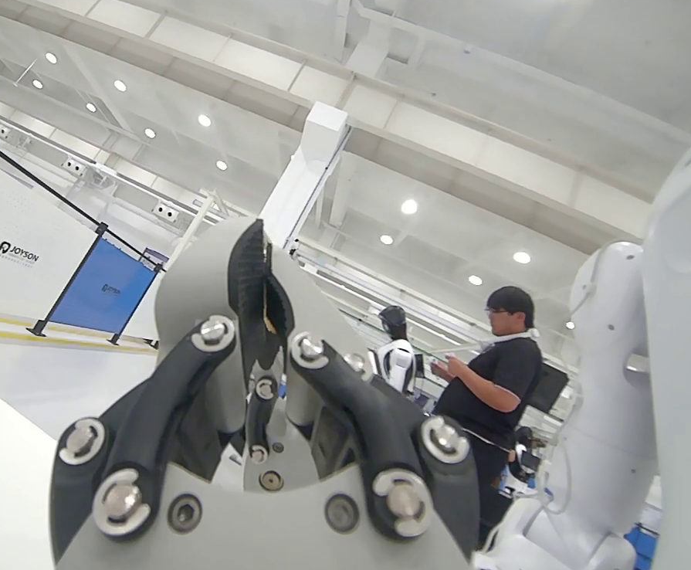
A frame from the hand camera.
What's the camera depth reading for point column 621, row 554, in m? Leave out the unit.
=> 0.39
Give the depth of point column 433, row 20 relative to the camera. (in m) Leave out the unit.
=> 3.03
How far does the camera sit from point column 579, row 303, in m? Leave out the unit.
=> 0.45
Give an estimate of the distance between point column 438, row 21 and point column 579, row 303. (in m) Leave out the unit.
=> 3.43
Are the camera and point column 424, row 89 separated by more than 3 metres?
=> yes
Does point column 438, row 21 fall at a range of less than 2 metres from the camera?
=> no
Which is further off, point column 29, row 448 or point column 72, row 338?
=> point column 72, row 338
